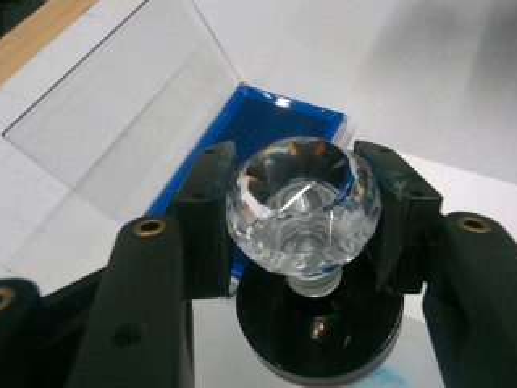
<question>In this picture, how far from the camera is the faceted crystal knob at 302,201? Use cm. Leave out the unit.</question>
<answer>9.2</answer>
<question>Give your best guess for how wide the faceted crystal knob at 302,201 is. Use cm. Leave out the unit.</question>
<answer>3.9</answer>
